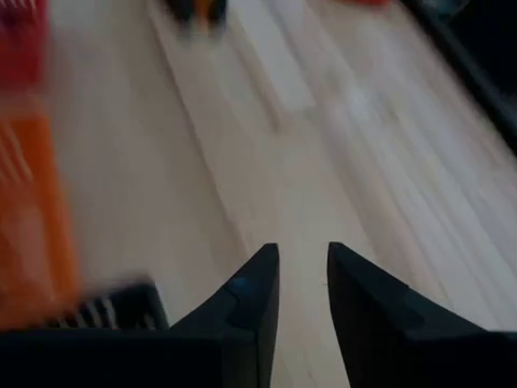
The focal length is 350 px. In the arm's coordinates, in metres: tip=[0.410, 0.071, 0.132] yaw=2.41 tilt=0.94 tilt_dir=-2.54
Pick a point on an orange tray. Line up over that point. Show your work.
Orange tray: pixel (0, 268)
Going straight down, the gripper lands at: (220, 332)
Error right in the image ≈ -0.130 m
Error up in the image ≈ 0.025 m
Image right, in the arm's axes = (cos(yaw), sin(yaw)) = (cos(2.41), sin(2.41)) = (-0.744, 0.668)
Image up, in the arm's axes = (-sin(yaw), cos(yaw)) = (-0.668, -0.744)
Move = error right × image right + error up × image up = -0.130 × (-0.744, 0.668) + 0.025 × (-0.668, -0.744) = (0.080, -0.105) m
Goal = tip + move = (0.410, 0.071) + (0.080, -0.105) = (0.490, -0.034) m
Distance to move = √(0.080² + (-0.105)²) = 0.132 m
Lined up before the move (within 0.02 m)? 0.132 ≥ 0.02, so no
